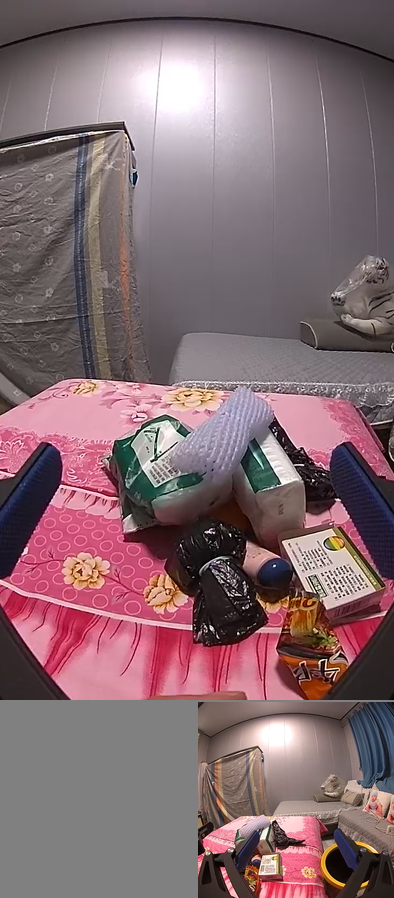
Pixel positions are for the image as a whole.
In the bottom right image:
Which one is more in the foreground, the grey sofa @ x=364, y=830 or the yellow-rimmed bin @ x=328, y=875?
the yellow-rimmed bin
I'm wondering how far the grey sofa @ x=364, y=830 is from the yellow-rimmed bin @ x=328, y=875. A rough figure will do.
around 701 mm
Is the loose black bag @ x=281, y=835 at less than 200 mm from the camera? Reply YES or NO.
NO
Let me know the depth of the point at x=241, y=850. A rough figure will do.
around 68 mm
